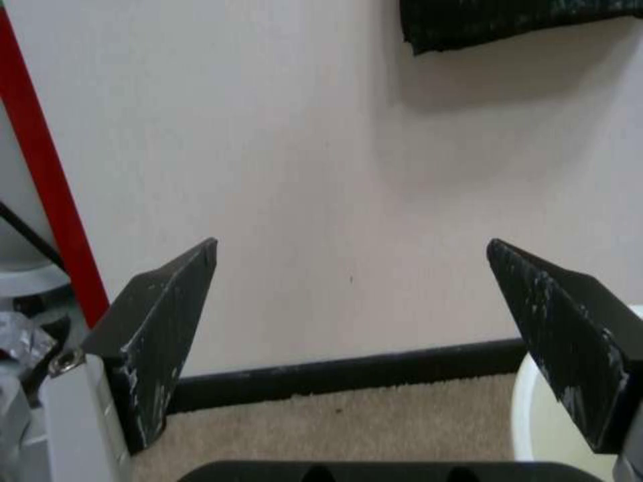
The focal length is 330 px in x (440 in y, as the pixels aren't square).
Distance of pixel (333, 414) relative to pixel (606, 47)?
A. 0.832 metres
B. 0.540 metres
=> B. 0.540 metres
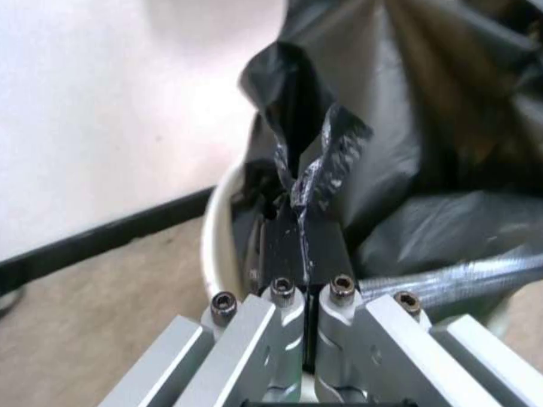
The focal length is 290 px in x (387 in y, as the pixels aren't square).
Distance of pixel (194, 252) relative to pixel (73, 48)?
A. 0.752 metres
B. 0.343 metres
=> B. 0.343 metres
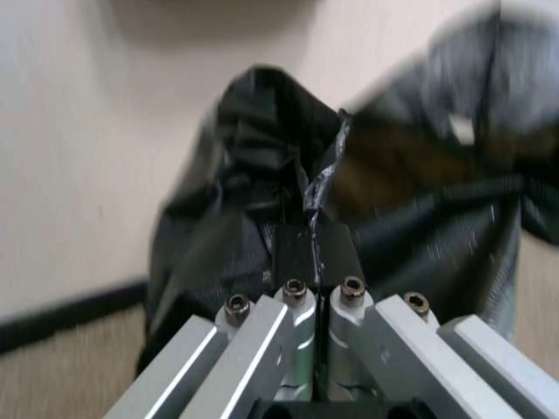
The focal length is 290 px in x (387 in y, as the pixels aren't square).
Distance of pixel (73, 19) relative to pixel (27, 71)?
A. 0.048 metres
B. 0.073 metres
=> B. 0.073 metres
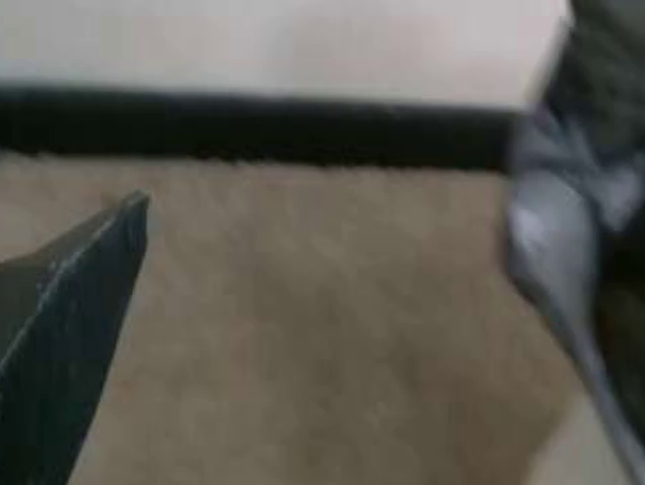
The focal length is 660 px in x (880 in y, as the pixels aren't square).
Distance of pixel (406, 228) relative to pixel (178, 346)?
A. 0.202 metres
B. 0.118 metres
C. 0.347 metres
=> A. 0.202 metres
